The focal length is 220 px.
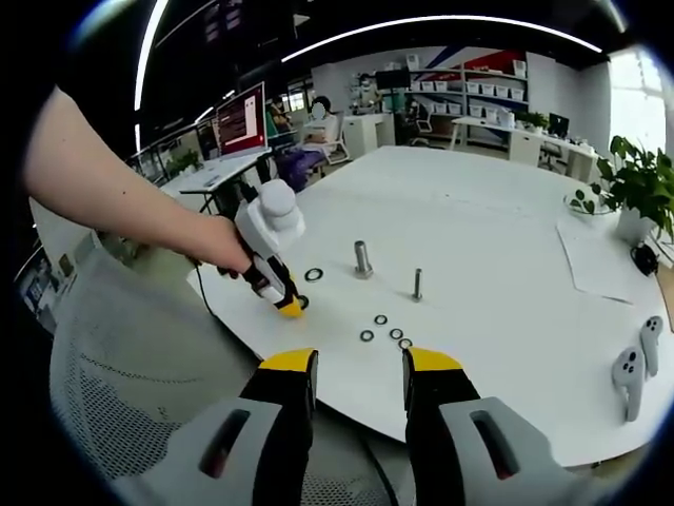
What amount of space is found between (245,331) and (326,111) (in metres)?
2.530

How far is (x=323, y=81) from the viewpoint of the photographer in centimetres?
430.8

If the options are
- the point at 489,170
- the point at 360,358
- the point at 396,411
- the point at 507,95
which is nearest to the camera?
the point at 396,411

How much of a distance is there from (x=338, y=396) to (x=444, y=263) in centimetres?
28.5

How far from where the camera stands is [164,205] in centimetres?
16.3

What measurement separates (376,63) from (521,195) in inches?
214.75

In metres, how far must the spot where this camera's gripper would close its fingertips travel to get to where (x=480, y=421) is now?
0.085

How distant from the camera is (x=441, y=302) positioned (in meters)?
0.317

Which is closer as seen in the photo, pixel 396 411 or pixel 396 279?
pixel 396 411

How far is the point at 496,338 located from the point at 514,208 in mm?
429

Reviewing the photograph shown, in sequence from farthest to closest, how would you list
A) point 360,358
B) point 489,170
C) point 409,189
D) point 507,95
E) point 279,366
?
point 507,95, point 489,170, point 409,189, point 360,358, point 279,366

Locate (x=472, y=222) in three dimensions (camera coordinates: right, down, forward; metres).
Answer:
(0.281, -0.069, 0.465)

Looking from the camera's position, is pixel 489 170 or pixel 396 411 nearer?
pixel 396 411

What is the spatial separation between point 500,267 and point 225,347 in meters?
0.514

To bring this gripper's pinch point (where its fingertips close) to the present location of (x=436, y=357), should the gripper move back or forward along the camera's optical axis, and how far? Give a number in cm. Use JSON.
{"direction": "back", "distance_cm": 3.1}

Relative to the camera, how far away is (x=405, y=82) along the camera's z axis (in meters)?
2.902

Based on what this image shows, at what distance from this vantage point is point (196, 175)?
780mm

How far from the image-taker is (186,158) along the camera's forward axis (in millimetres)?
2468

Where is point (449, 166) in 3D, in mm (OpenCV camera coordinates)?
(395, -351, 798)

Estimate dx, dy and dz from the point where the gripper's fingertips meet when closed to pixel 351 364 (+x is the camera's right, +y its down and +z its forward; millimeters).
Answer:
(-13, 90, 136)

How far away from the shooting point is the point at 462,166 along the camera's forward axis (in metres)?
0.786

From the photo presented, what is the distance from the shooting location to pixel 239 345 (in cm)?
31.9

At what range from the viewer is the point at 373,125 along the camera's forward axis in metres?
3.410

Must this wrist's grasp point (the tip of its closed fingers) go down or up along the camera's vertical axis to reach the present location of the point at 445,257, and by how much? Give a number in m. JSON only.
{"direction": "up", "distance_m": 0.045}

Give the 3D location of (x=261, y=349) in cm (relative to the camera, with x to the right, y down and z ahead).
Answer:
(-13.7, 14.7, 29.4)

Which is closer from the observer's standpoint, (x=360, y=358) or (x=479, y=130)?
(x=360, y=358)

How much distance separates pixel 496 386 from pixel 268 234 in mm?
329
